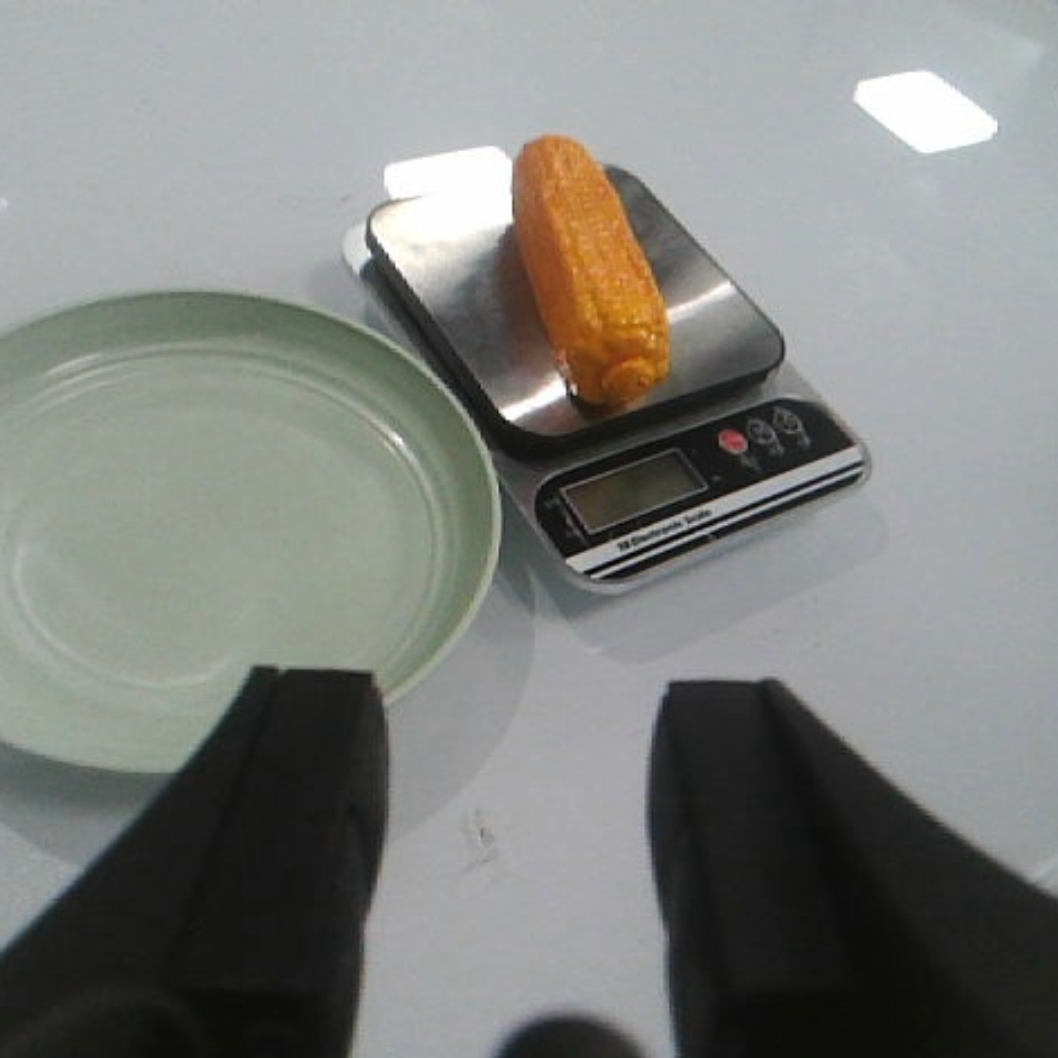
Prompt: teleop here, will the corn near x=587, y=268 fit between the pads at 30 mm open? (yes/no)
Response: No.

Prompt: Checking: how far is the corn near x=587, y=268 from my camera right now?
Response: 0.395 m.

